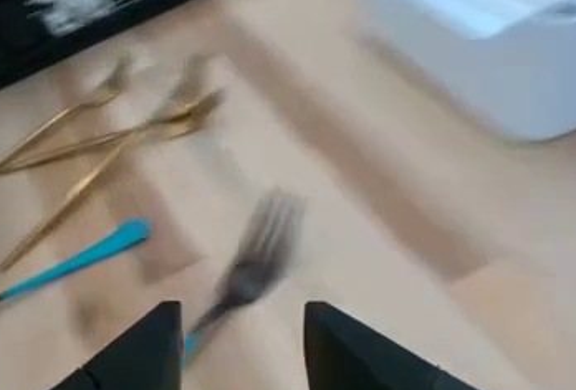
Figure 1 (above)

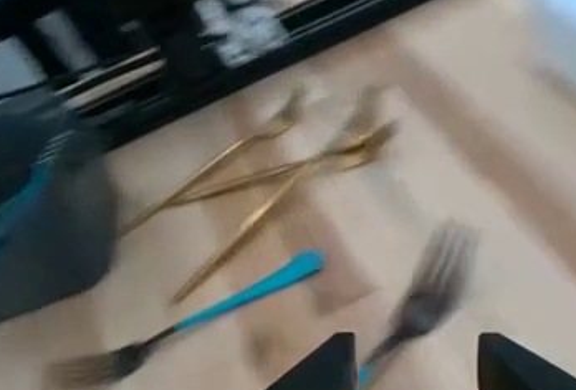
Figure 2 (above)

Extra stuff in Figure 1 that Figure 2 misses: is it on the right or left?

Right.

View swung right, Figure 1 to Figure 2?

No.

